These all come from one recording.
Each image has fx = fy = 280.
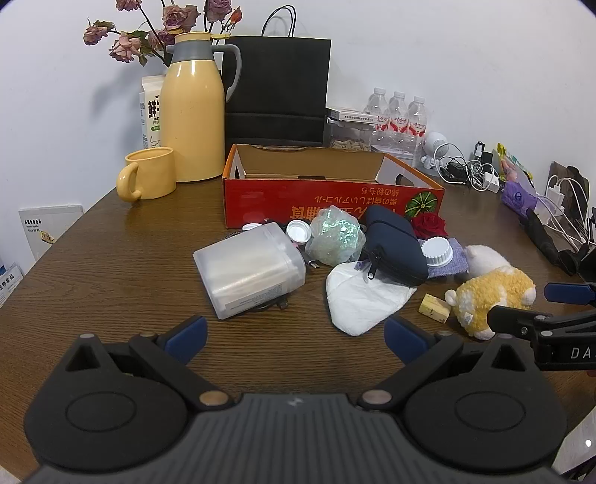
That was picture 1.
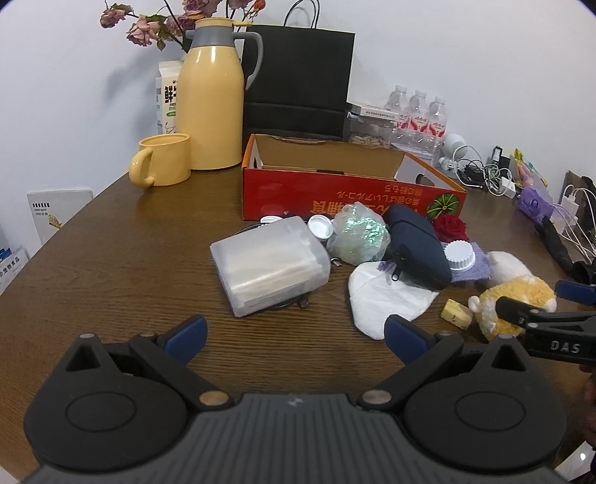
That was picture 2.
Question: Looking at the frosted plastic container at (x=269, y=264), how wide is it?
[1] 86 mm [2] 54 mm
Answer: 1

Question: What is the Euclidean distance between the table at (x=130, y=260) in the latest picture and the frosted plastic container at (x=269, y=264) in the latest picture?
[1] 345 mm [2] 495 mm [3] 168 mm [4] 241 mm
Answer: 3

